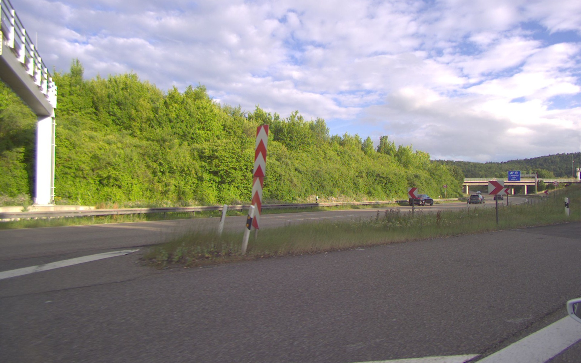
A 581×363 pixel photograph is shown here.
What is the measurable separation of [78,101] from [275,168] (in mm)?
20722

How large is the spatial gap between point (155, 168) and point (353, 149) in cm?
4305

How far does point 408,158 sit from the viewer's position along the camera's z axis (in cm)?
7360

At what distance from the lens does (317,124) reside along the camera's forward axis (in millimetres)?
55133

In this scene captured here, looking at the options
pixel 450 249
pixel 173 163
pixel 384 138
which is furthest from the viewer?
pixel 384 138

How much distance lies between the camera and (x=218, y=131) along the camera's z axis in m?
37.0

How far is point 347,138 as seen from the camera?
6070 centimetres

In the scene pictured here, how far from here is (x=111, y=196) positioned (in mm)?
21522

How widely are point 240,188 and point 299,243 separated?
23.6m

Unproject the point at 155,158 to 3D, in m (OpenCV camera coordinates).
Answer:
(-12.27, -2.17, 26.62)

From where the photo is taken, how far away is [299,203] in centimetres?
2782

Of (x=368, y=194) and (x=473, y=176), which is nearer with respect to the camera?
(x=473, y=176)

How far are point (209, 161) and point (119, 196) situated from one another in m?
8.38

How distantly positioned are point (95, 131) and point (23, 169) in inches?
420

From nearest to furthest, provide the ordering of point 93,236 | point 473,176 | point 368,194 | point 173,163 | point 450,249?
point 450,249 → point 93,236 → point 473,176 → point 173,163 → point 368,194

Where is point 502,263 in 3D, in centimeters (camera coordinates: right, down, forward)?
(404, 149, 575)

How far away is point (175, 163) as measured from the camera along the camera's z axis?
2530cm

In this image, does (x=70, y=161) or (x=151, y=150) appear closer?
(x=70, y=161)

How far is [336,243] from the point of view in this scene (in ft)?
23.0

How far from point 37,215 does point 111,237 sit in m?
10.4

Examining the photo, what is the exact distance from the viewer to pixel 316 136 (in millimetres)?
53399

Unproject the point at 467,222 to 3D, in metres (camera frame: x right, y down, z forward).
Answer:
(6.30, 1.34, 10.73)

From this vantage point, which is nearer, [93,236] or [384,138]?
[93,236]
